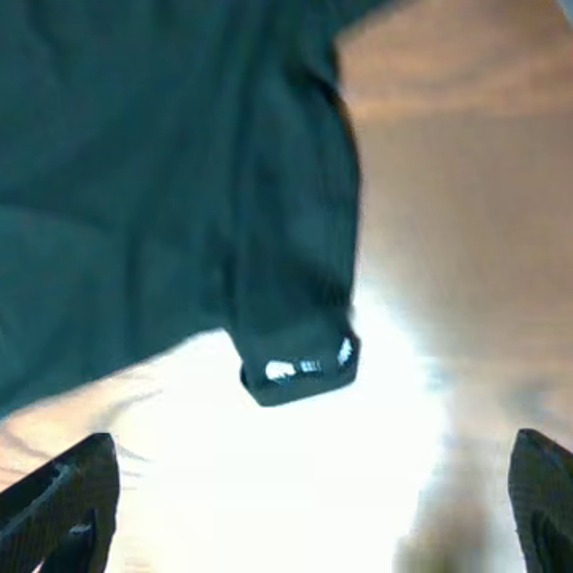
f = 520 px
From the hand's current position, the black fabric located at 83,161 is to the left.
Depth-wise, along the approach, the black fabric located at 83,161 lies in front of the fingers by 31 centimeters.
